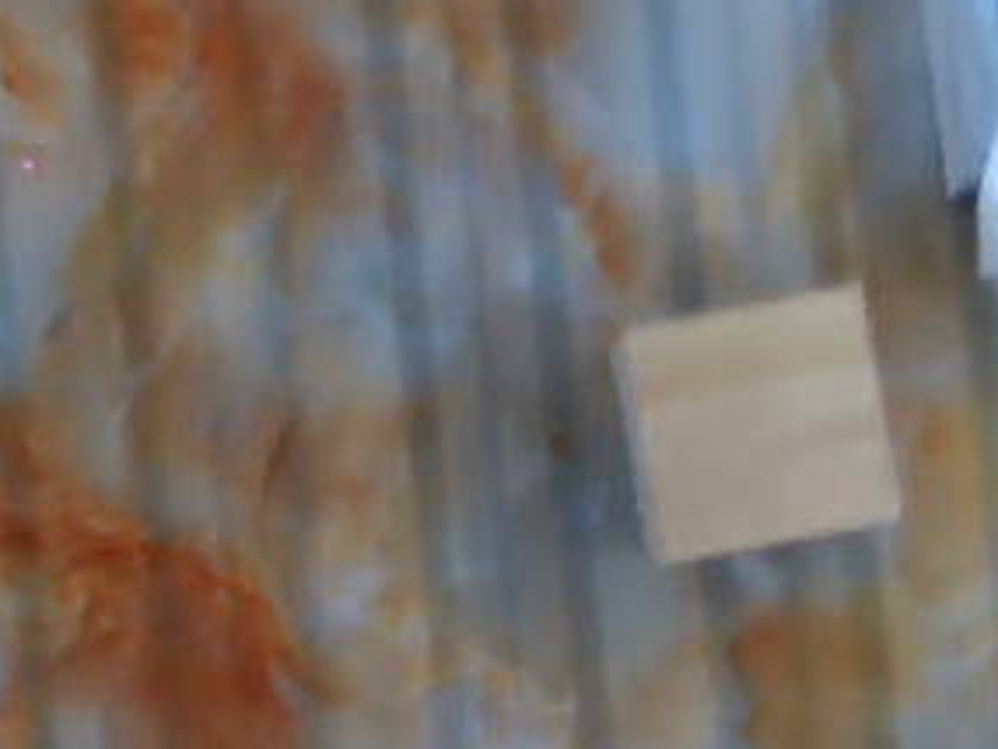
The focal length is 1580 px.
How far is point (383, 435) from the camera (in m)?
0.456
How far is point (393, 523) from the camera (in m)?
0.456
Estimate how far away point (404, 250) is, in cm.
45.7
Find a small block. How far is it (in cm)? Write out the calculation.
Position in the image: (747, 379)
Opposite edges: (636, 448), (881, 402)
Size in the image = sqrt((881 - 636)^2 + (448 - 402)^2) = 249 px
True size: about 6.1 cm
Distance from the camera = focal length * true size / size in the image = 1580 * 6.1 / 249 = 38.7 cm
